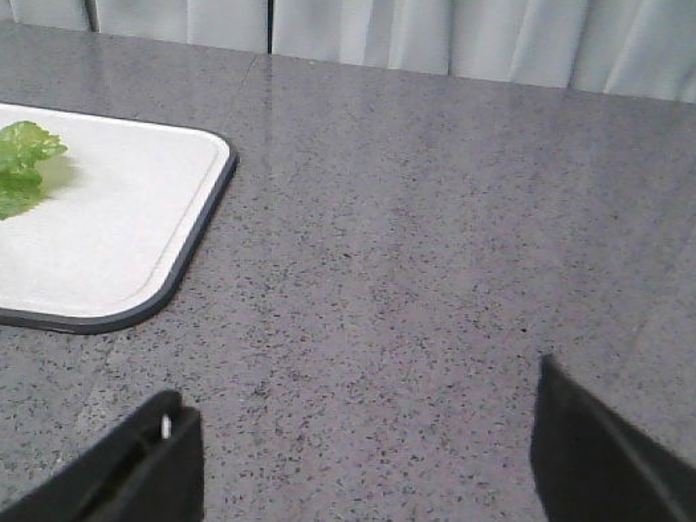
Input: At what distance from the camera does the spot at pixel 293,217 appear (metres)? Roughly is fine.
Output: about 0.48 metres
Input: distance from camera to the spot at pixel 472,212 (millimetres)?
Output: about 507 millimetres
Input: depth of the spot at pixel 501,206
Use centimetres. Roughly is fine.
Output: about 52 centimetres
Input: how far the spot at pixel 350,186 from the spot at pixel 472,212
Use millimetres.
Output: about 98 millimetres
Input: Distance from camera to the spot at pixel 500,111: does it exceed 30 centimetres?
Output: yes
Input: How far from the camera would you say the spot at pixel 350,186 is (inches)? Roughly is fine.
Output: about 20 inches
